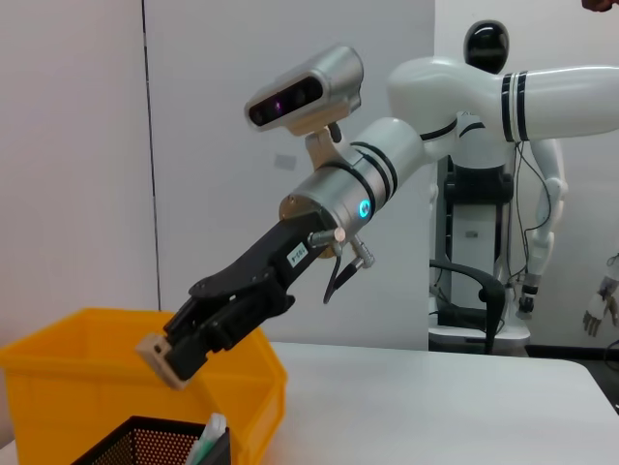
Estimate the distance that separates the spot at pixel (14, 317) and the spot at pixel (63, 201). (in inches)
5.5

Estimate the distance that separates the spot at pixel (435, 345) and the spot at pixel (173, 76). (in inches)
71.1

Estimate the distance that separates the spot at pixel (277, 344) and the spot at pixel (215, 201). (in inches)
8.8

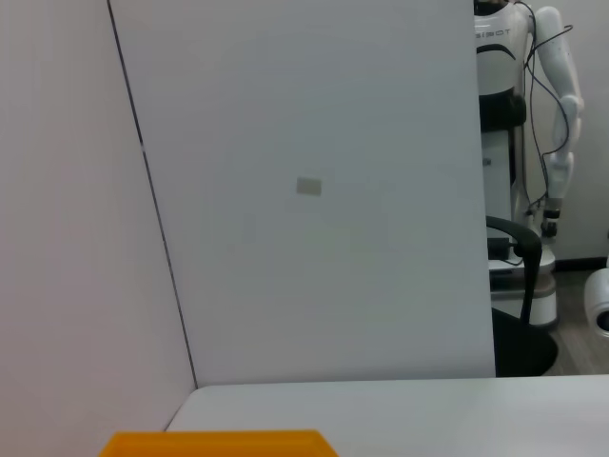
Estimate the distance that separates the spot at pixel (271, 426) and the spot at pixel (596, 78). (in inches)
91.0

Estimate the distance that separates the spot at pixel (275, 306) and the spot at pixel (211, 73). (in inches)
11.7

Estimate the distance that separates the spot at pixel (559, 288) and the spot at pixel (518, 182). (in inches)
23.7

